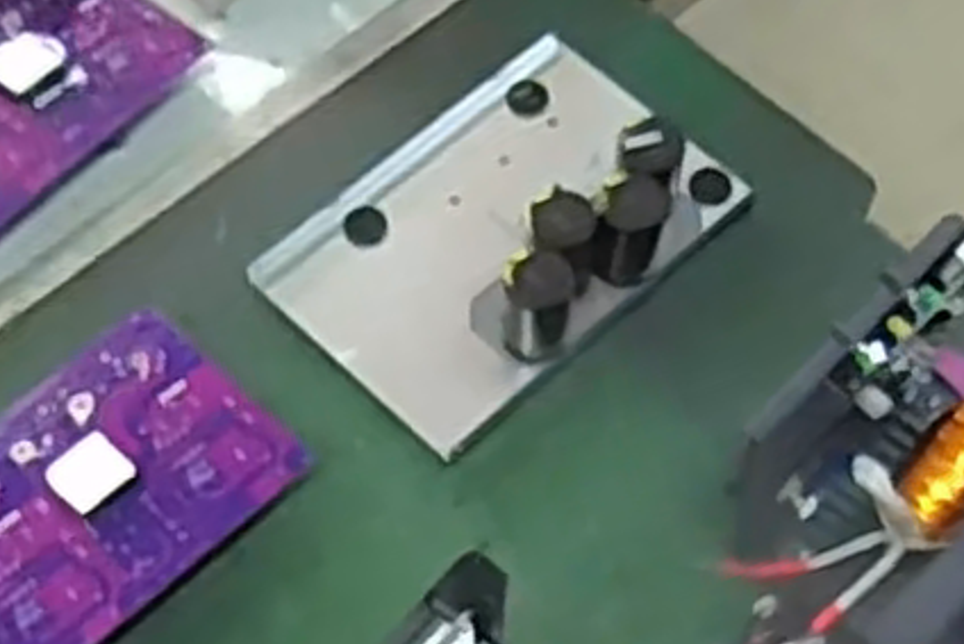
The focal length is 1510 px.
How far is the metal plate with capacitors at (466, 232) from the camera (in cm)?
77.3
